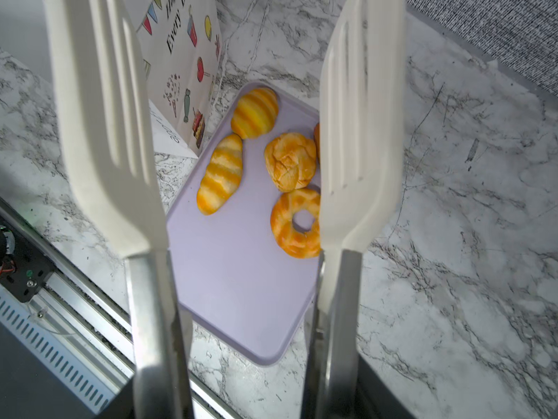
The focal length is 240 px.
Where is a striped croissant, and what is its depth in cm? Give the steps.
Location: (221, 181)
Edges: (207, 214), (239, 136)
Size in pixels = sqrt((239 - 207)**2 + (214 - 136)**2) = 84 px
True size ~ 13.0 cm
Depth = focal length * true size / size in pixels = 240 * 13.0 / 84 = 37.1 cm
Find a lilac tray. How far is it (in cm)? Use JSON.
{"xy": [244, 286], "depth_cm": 38.2}
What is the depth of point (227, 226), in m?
0.395
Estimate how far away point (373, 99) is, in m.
0.066
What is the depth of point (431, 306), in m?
0.374
